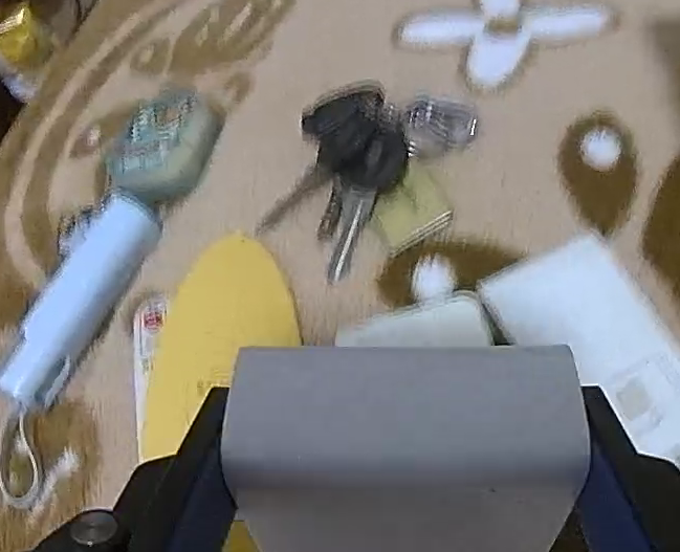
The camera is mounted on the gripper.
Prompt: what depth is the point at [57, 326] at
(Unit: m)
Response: 0.277

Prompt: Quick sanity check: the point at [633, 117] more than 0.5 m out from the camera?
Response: no

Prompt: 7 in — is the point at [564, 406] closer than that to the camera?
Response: yes

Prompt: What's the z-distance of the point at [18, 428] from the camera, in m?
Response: 0.270

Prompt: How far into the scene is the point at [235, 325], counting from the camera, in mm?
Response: 239

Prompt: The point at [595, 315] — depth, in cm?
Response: 20.8

